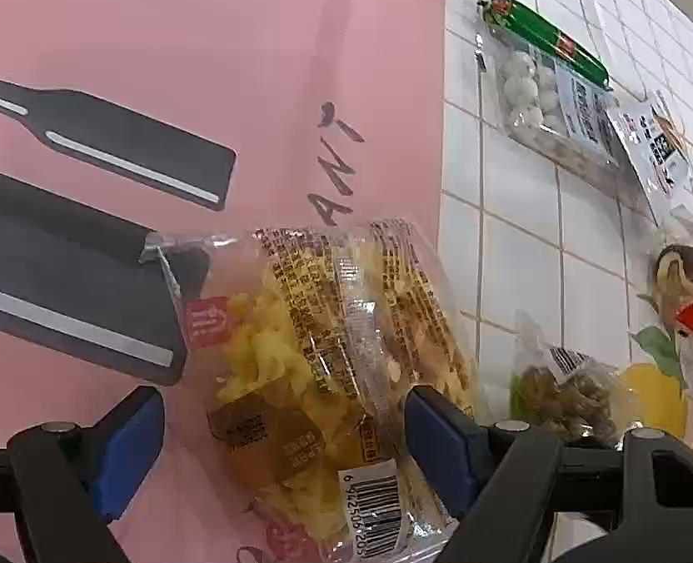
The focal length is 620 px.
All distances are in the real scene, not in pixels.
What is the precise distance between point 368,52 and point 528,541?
22.0 cm

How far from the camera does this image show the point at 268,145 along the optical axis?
0.681 feet

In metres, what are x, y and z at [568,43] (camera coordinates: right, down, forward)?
(0.121, -0.124, 0.300)

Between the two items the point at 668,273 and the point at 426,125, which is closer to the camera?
the point at 426,125

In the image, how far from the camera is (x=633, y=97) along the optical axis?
14.32 inches

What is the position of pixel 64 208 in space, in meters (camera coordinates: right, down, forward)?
(-0.081, -0.021, 0.165)

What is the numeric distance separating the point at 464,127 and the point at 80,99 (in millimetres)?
160

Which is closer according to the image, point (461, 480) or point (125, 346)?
point (461, 480)

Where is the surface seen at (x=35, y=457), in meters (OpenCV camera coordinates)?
(-0.046, 0.027, 0.083)

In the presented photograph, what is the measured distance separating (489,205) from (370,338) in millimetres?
124

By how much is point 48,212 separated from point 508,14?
23.7 cm

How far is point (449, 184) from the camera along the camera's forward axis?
0.246 meters

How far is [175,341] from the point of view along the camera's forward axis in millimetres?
170

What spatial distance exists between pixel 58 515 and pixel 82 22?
0.571ft

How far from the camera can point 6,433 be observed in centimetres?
13.8

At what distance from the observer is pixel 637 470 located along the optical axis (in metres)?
0.083

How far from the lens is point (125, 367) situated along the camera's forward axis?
16.1 centimetres

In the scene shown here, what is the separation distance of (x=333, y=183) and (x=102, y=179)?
0.081 meters

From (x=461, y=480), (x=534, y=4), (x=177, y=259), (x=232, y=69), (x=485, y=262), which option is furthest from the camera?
(x=534, y=4)

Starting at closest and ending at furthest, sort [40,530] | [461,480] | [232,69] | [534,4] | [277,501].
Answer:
[40,530], [461,480], [277,501], [232,69], [534,4]

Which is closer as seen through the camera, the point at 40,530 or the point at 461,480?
the point at 40,530

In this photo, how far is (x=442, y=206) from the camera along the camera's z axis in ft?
0.789

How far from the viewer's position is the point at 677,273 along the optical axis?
11.38 inches
